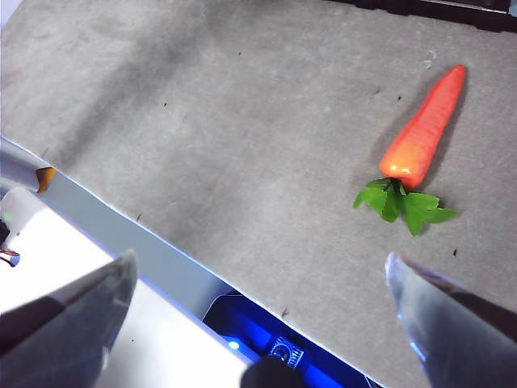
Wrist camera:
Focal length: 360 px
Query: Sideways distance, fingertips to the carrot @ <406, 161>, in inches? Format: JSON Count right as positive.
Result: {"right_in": 4.9}
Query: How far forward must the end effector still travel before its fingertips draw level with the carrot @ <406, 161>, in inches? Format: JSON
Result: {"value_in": 7.7}
